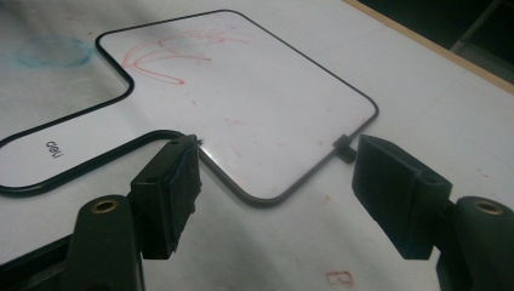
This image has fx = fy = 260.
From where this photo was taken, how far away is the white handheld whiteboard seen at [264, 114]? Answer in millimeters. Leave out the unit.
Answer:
194
